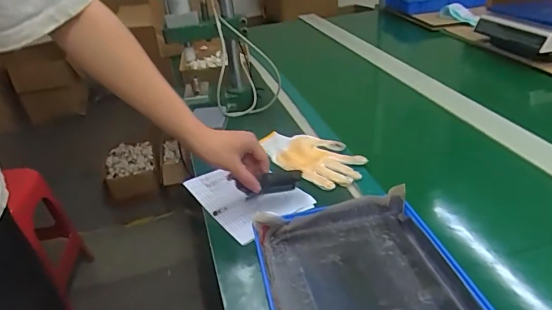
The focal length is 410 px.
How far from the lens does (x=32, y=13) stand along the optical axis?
0.492 meters

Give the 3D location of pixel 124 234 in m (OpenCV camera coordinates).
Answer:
(-0.725, 0.380, 1.958)

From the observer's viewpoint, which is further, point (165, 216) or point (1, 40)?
point (165, 216)

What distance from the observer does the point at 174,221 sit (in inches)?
74.48

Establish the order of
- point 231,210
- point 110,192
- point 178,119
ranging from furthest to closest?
point 110,192 > point 231,210 > point 178,119

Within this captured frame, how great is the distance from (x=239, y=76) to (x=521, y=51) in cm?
85.5

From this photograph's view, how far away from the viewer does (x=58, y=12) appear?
1.688 feet

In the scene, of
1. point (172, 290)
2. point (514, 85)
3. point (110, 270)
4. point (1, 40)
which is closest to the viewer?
point (1, 40)

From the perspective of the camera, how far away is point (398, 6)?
176.5 cm

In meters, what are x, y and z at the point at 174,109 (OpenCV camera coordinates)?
(-0.150, -0.068, 0.603)

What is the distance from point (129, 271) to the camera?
181.8cm

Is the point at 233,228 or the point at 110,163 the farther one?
the point at 110,163

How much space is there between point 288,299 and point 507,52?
114.2cm

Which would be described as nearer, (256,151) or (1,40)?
(1,40)

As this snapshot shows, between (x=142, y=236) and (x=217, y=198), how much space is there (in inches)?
51.41

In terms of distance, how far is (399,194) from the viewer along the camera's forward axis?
2.049 feet

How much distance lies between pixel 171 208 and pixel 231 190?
1265 millimetres

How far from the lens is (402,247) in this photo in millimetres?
579

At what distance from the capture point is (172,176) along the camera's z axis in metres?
1.949

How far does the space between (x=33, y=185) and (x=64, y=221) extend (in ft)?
0.630

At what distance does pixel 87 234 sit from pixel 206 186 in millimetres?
1471

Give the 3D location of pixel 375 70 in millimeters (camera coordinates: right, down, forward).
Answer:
(317, -268, 1303)

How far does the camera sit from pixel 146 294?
1681 mm
